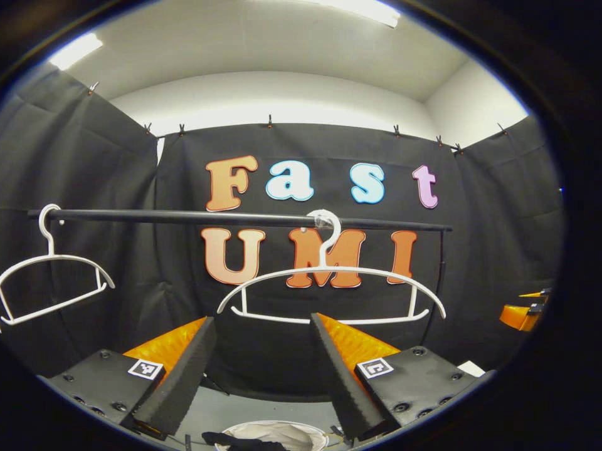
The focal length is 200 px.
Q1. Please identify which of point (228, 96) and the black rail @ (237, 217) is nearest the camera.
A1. The black rail @ (237, 217).

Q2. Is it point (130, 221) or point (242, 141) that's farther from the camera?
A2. Point (242, 141).

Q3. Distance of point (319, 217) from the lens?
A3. 26.9 centimetres.

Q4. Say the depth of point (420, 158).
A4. 97.8 centimetres.

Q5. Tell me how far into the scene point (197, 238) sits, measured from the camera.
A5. 94.0 centimetres.

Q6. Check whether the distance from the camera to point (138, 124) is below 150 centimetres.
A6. Yes.

